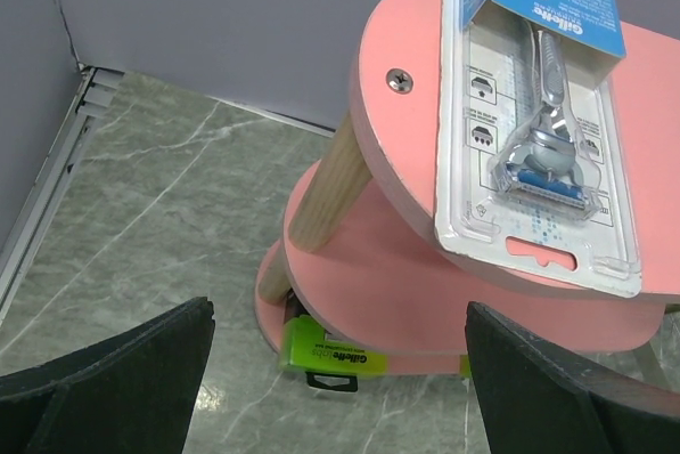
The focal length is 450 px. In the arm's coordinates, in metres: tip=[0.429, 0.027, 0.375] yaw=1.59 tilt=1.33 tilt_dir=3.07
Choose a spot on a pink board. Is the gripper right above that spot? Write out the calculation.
Pink board: pixel (672, 157)
Going straight down, the gripper lands at: (229, 410)
Offset right in the image: about 0.186 m
Offset up in the image: about 0.107 m
Image right, in the arm's axes = (cos(yaw), sin(yaw)) = (cos(1.59), sin(1.59)) = (-0.019, 1.000)
Image up, in the arm's axes = (-sin(yaw), cos(yaw)) = (-1.000, -0.019)
Move = offset right * image right + offset up * image up = 0.186 * (-0.019, 1.000) + 0.107 * (-1.000, -0.019) = (-0.111, 0.184) m
Target = tip + move = (0.429, 0.027) + (-0.111, 0.184) = (0.318, 0.211) m
Distance to move = sqrt((-0.111)^2 + 0.184^2) = 0.215 m
Lined up (within 0.02 m)? 0.215 >= 0.02, so no
